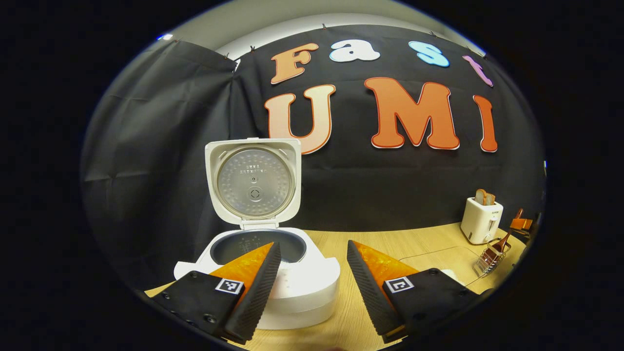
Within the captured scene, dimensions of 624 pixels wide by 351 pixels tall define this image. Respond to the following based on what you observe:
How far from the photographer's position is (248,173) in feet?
1.187

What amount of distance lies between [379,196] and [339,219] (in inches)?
7.69

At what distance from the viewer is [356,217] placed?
1.956 ft

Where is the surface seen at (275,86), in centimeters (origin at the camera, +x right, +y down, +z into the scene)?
(-17.6, -51.6, 62.0)

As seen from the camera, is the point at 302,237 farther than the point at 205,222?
No

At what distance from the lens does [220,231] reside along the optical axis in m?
0.631

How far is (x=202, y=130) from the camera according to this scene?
598 millimetres

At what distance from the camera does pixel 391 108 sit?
1.423ft

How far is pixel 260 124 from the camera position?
0.693 m

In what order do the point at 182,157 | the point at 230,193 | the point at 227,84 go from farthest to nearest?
1. the point at 227,84
2. the point at 182,157
3. the point at 230,193

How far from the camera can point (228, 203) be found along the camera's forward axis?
0.361 meters

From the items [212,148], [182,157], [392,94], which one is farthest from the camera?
[182,157]

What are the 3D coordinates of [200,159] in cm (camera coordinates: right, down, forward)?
(-52.9, -10.6, 59.8)

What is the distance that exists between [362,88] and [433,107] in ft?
0.917

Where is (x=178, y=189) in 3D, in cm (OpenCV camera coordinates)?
(-57.2, 5.0, 48.9)

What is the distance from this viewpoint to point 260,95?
0.682 m

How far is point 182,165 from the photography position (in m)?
0.511

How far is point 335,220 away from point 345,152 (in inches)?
12.38

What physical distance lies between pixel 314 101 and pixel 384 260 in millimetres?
605

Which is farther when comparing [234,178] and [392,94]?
[392,94]

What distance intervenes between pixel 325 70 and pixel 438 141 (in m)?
0.546

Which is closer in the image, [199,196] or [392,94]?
[392,94]

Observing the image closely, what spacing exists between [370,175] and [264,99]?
637 millimetres
